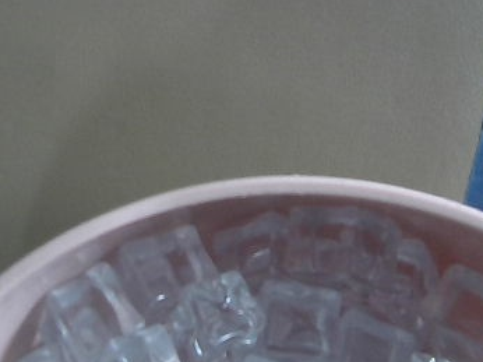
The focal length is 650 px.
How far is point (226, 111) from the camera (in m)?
0.23
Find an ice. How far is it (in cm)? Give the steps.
Location: (300, 310)
Endpoints: (266, 320), (334, 336)
Span in the image = √((334 - 266)² + (336 - 320)²) = 70 px
Real span ≈ 1.9 cm
Depth = focal length · real span / span in the image = 650 · 1.9 / 70 = 17.6 cm
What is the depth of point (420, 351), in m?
0.18
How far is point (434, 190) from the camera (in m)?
0.23
